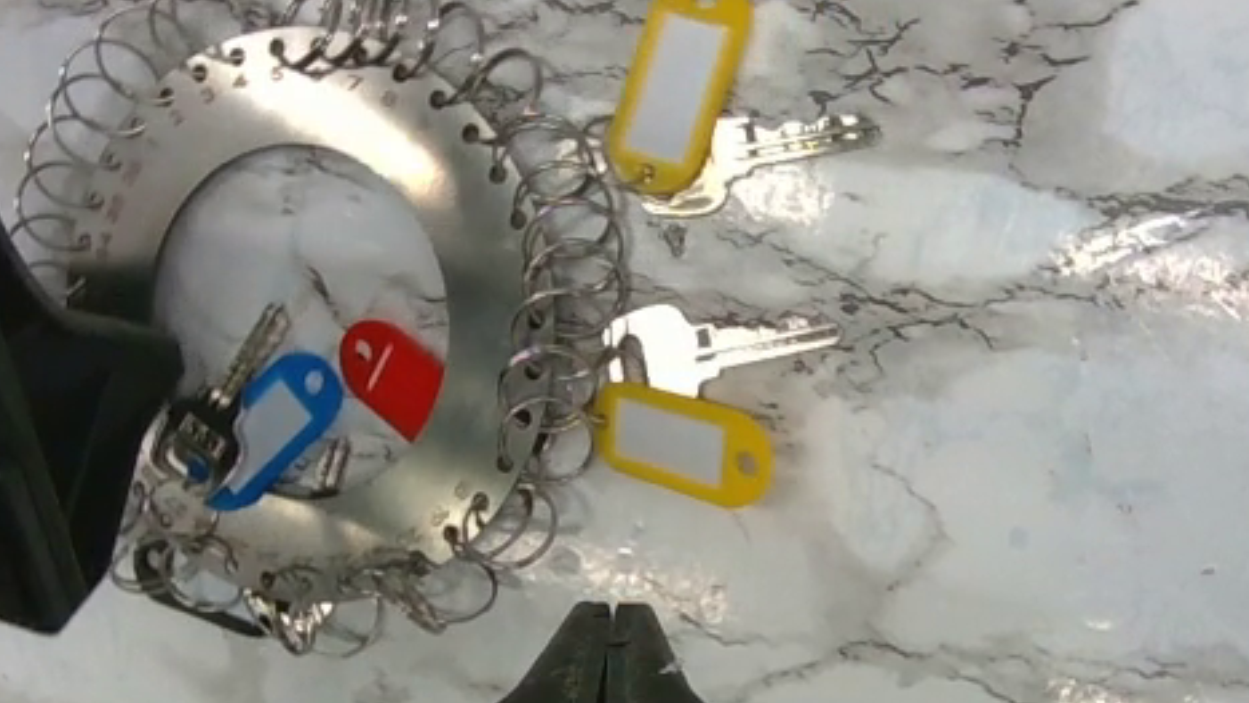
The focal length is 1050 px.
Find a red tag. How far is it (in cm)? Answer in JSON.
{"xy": [394, 375], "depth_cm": 25.5}
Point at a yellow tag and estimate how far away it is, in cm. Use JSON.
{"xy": [686, 62], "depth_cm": 22.6}
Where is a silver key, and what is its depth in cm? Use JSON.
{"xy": [686, 351], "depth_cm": 23.8}
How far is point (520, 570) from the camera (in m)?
0.26
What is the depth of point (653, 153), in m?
0.23
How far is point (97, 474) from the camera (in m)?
0.23
